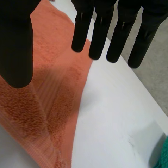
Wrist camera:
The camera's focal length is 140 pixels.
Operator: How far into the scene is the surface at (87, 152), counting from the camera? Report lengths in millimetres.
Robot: 204 mm.
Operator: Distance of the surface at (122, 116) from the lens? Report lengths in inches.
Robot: 12.2 in.
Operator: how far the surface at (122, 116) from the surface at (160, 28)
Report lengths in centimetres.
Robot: 42.2 cm.
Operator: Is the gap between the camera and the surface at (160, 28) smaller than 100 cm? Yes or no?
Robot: Yes.
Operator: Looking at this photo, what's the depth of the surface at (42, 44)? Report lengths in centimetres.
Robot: 25.2 cm.
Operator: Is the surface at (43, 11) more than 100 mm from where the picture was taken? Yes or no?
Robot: Yes.
